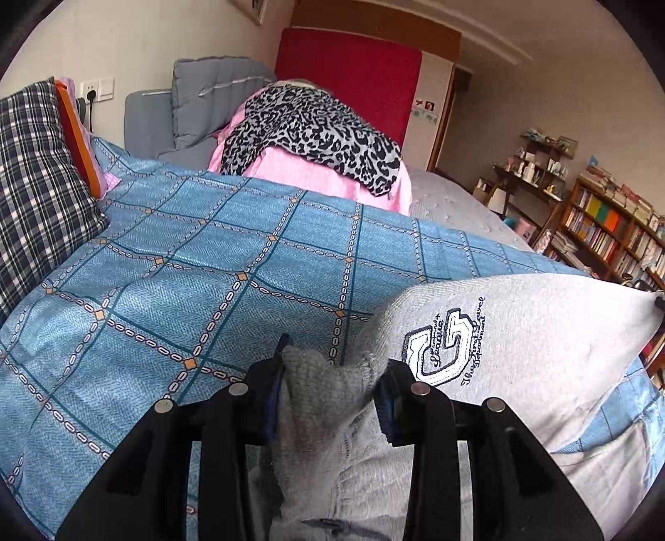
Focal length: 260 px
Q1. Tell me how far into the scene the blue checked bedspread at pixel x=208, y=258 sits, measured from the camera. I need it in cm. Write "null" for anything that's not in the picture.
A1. about 32.9 centimeters

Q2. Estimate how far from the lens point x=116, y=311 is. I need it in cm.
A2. about 20.8 centimeters

